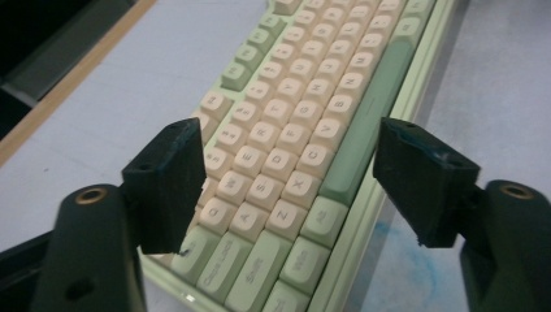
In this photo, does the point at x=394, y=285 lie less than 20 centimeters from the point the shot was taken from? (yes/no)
Yes.
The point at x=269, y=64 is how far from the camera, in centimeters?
Approximately 20.1 centimeters.
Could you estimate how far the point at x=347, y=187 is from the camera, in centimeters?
Estimated at 14.3 centimeters.
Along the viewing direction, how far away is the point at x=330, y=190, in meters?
It's 0.145 meters away.
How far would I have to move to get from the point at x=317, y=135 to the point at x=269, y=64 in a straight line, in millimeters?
Roughly 72 millimeters in a straight line.
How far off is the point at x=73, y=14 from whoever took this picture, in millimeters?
Maybe 1346 millimeters.
